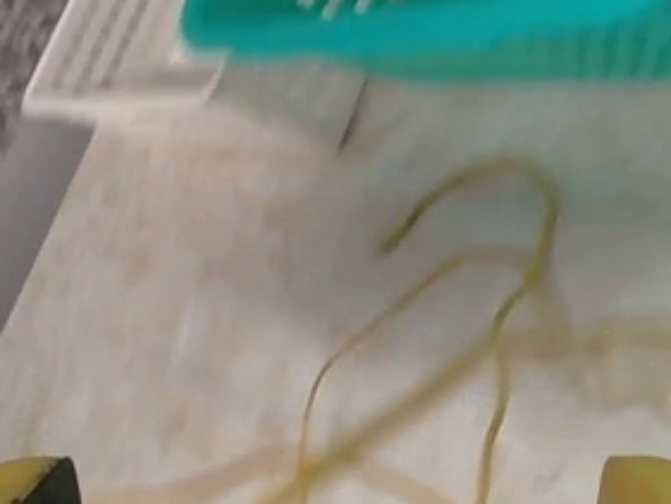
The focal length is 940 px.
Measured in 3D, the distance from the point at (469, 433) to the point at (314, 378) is 9.3 cm.
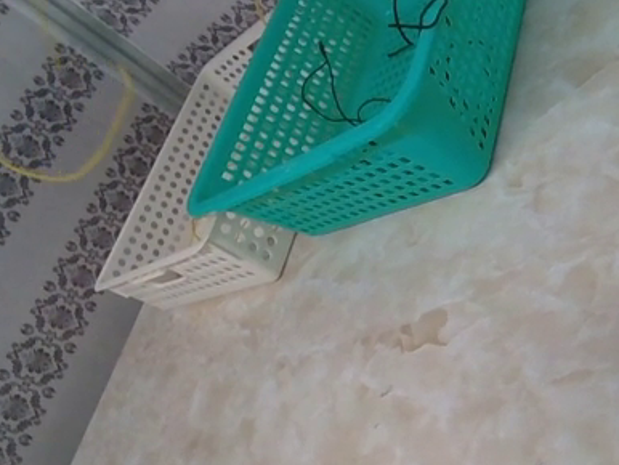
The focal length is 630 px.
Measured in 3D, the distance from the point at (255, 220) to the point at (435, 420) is 27.2 cm.
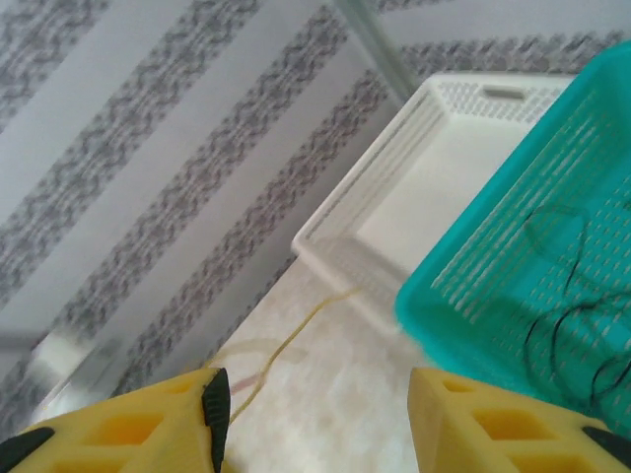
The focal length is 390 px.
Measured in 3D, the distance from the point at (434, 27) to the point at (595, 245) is 37.3 cm.
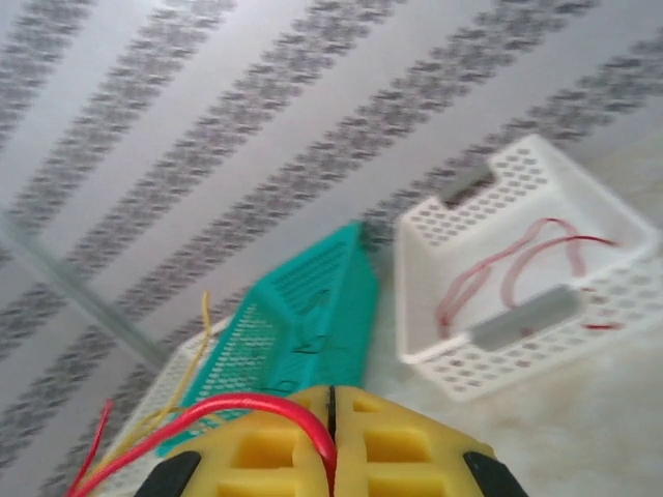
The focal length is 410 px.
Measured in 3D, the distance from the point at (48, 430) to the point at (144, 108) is 60.6 cm.
